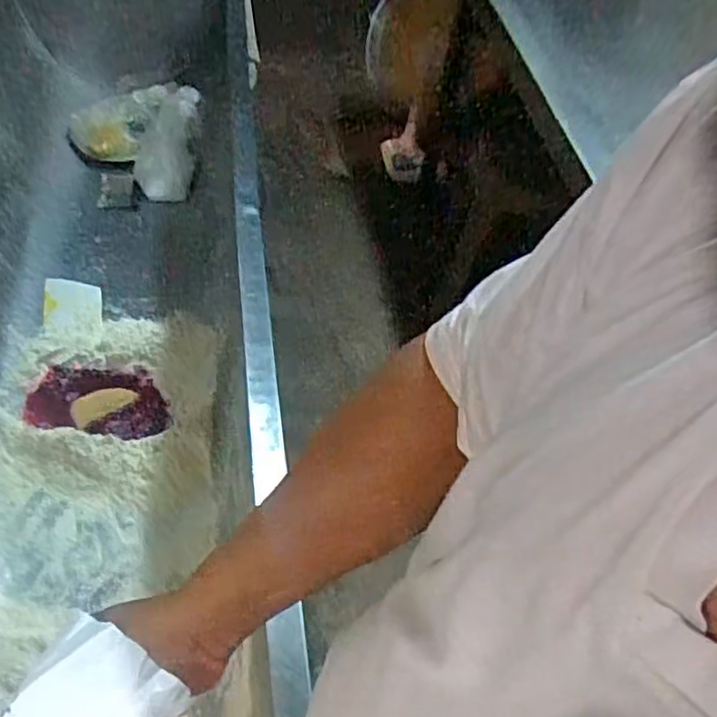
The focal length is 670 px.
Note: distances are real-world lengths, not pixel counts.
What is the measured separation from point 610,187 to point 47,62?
1.464 m

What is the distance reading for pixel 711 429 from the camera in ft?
0.650

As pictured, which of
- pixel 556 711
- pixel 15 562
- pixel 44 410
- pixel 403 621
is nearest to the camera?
pixel 556 711

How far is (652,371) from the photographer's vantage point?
224mm

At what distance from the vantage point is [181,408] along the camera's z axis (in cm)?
108.9

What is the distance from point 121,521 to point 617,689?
0.881 m

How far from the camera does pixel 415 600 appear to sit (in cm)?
31.9

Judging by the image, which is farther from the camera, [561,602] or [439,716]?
[439,716]

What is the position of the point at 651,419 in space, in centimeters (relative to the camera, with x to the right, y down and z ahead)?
(8.5, 2.2, 21.5)

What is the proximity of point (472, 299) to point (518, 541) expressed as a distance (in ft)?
0.639

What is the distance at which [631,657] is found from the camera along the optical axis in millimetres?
192

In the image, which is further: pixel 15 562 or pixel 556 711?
pixel 15 562

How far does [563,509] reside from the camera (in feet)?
0.757

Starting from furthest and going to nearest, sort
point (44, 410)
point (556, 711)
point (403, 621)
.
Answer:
1. point (44, 410)
2. point (403, 621)
3. point (556, 711)

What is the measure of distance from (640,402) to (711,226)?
0.190 ft

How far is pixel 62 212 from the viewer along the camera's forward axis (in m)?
1.348

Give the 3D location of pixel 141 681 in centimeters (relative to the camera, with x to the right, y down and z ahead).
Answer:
(-12.8, 19.1, 35.0)

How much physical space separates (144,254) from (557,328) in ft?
4.243

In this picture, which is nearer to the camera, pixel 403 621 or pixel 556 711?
pixel 556 711

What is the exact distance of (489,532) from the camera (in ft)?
0.888

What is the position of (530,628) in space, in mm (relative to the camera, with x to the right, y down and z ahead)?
(61, 99, 235)

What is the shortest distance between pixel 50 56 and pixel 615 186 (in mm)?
1472

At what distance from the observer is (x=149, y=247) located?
4.818 ft
